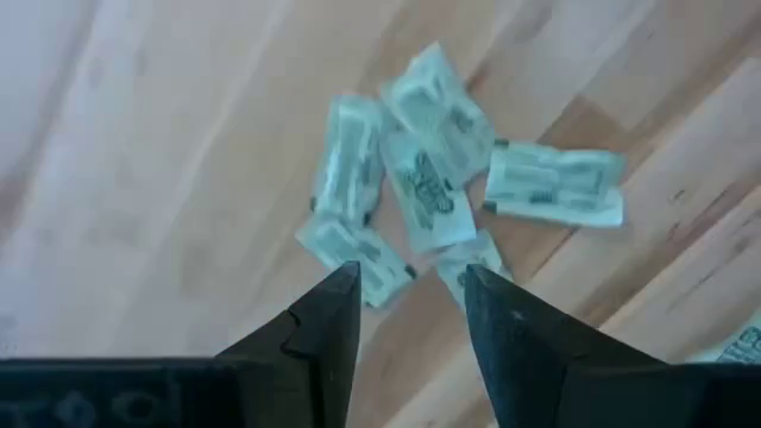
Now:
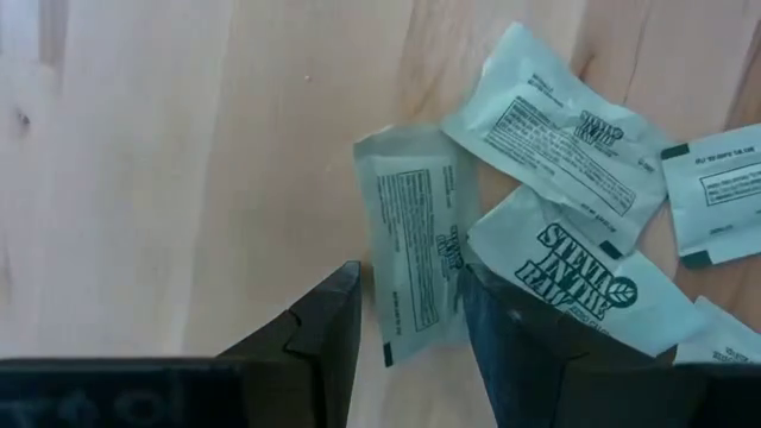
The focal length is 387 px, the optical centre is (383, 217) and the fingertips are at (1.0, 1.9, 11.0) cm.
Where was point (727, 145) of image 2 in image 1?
[528, 150]
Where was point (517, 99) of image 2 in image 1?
[423, 87]
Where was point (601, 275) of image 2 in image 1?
[438, 191]
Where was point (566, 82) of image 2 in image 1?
[450, 87]
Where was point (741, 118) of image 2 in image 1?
[546, 139]
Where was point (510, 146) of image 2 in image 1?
[412, 112]
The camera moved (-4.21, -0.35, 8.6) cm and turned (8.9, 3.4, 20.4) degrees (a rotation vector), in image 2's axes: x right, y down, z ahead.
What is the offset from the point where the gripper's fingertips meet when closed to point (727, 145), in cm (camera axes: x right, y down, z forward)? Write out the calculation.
In image 1: (528, 150)
Lens distortion: small
With the camera's turn undone = (528, 150) rotated by (-8.9, -3.4, -20.4) degrees = (479, 170)
Disparity in x = 479 - 727 = -248 px
Pixels from centre = 479 - 383 = 96 px
Depth = (focal length · move right - pixels from centre · move ahead) / disparity = (387 · (-4.21) - 96 · 8.6) / (-248) = (-1629.27 - 825.6) / (-248) = -2454.87 / (-248) = 9.9 cm
Right of the camera ≈ 9.0 cm
Down from the camera ≈ -1.9 cm
From the fingertips = (right, down, depth) - fingertips = (9.0, -1.9, 9.9) - (1.0, 1.9, 11.0) = (8.0, -3.8, -1.1) cm
Would closing now pinch that exact spot? no
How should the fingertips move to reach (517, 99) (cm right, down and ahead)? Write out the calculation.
In image 1: (423, 87)
Lens distortion: small
With the camera's turn undone = (423, 87) rotated by (-8.9, -3.4, -20.4) degrees = (364, 149)
Disparity in x = 364 - 517 = -153 px
Pixels from centre = 364 - 383 = -19 px
Depth = (focal length · move right - pixels from centre · move ahead) / disparity = (387 · (-4.21) - (-19) · 8.6) / (-153) = (-1629.27 - (-163.4)) / (-153) = -1465.87 / (-153) = 9.6 cm
Right of the camera = (x - centre x) · depth / focal length = (517 - 383) · 9.6 / 387 = 3.3 cm
Down from the camera = (y - centre y) · depth / focal length = (99 - 217) · 9.6 / 387 = -2.9 cm
From the fingertips = (right, down, depth) - fingertips = (3.3, -2.9, 9.6) - (1.0, 1.9, 11.0) = (2.3, -4.8, -1.4) cm
Would closing now pinch that exact spot? no
